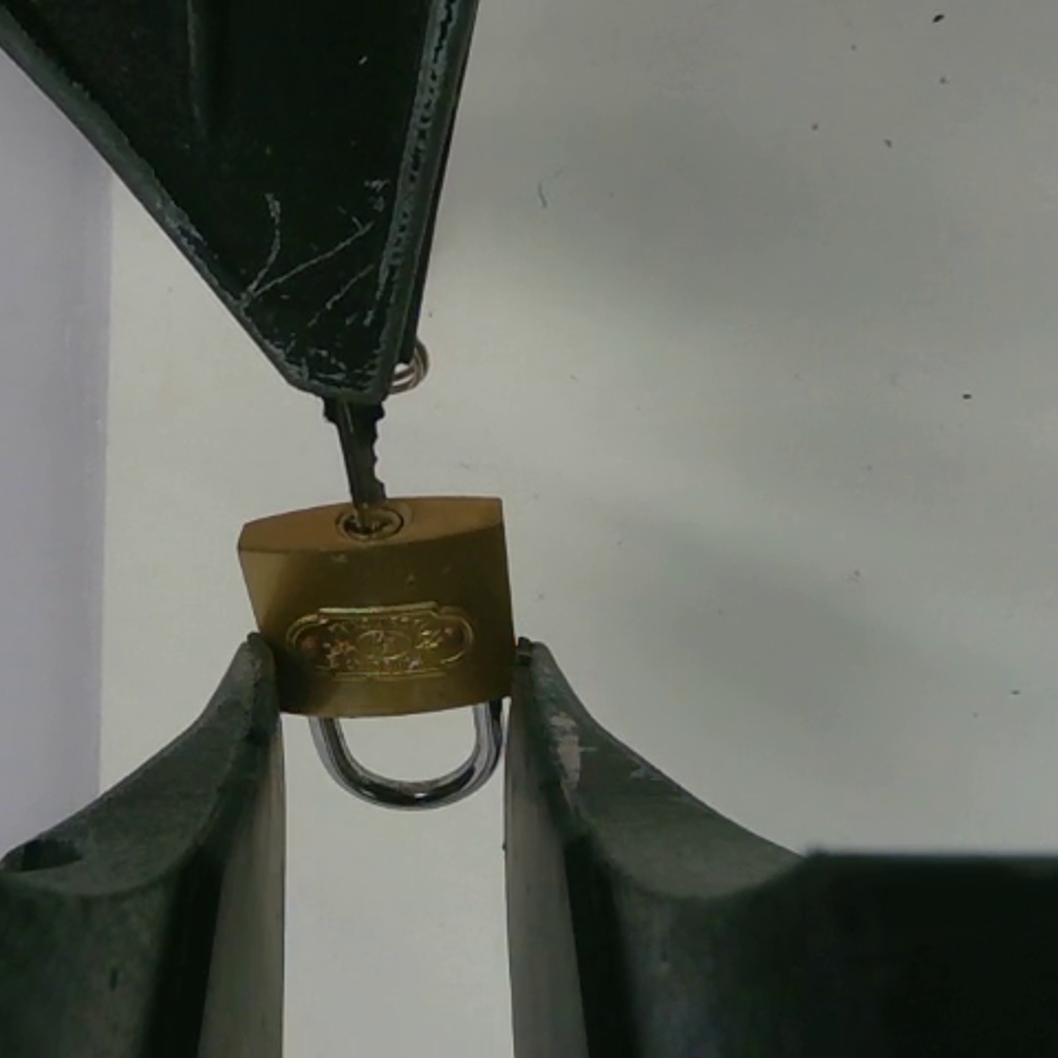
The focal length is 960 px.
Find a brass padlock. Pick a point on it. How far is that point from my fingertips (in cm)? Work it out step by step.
Where the fingertips would meet: at (405, 652), depth ≈ 14.9 cm
Brass padlock: at (380, 600), depth ≈ 13.0 cm
Forward = object depth - fingertip depth = 13.0 - 14.9 = -1.9 cm
Right of the fingertips ≈ -0.3 cm
Down from the fingertips ≈ -0.9 cm
Distance = √(forward² + right² + down²) = √((-1.9)² + (-0.3)² + (-0.9)²) = 2.1 cm
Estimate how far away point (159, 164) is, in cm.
9.8
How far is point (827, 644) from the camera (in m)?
0.32
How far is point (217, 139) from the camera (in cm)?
9.6
